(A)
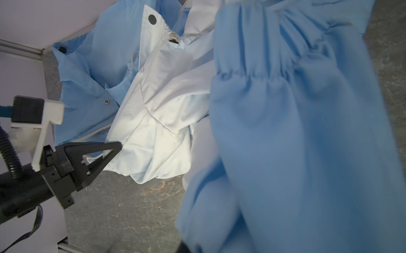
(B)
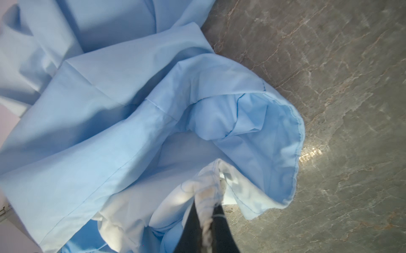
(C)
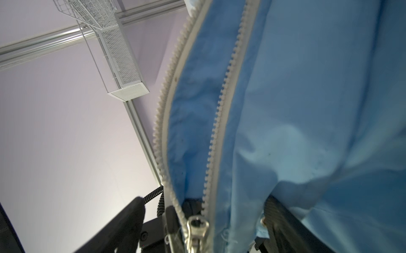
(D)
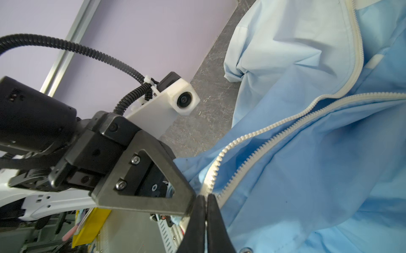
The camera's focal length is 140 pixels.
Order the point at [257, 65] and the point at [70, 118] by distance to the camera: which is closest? point at [70, 118]
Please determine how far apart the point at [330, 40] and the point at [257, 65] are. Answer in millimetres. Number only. 128
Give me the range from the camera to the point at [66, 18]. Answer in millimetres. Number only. 407
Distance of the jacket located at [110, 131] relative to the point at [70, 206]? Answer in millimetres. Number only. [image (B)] 78
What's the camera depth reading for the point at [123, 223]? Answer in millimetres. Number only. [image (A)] 446
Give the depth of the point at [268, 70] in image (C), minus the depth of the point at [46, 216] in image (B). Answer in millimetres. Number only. -58
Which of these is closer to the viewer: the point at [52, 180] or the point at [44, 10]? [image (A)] point at [52, 180]
